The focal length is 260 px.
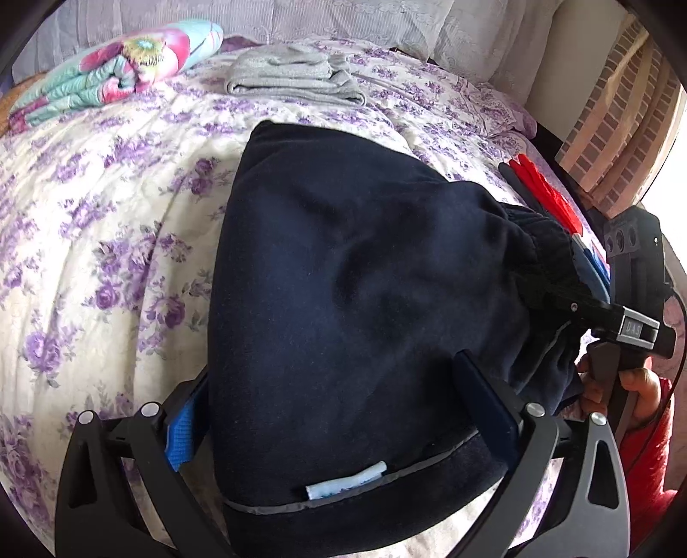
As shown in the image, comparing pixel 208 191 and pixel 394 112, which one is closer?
pixel 208 191

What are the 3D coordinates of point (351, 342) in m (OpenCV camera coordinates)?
(0.004, 0.022, 0.096)

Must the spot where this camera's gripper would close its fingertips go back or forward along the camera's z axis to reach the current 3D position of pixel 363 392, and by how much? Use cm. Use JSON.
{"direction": "back", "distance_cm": 4.2}

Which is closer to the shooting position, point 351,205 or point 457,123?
point 351,205

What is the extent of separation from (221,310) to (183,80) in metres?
0.51

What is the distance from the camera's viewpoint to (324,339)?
0.304ft

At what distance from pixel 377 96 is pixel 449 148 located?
214 mm

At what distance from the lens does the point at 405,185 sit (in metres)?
0.14

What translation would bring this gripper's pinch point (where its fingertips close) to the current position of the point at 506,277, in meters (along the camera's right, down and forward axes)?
(0.099, -0.037, 0.006)

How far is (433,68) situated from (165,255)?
79.4 cm

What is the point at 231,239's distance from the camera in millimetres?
104

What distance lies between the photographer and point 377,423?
0.09 metres

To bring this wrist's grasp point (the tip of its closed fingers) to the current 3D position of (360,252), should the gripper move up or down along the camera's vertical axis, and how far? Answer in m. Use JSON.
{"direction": "up", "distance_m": 0.048}

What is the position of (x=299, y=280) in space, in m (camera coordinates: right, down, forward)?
(-0.016, 0.000, 0.099)

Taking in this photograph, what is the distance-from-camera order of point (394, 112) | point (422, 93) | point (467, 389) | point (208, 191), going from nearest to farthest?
point (467, 389) → point (208, 191) → point (394, 112) → point (422, 93)

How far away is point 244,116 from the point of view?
26.1 centimetres

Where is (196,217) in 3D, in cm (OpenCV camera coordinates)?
(-9.3, -4.1, 14.9)

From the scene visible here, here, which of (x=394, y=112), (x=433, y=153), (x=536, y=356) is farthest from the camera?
(x=394, y=112)

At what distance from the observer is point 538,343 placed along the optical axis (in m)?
0.12

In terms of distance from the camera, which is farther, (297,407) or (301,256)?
(301,256)

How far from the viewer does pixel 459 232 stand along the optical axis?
130 mm

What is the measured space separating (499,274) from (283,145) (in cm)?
14.7

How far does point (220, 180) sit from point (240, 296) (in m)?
0.13

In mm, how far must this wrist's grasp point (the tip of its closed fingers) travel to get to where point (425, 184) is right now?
106

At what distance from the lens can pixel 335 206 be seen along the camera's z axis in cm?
12.1

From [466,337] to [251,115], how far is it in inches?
12.84

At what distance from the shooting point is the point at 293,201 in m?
0.12
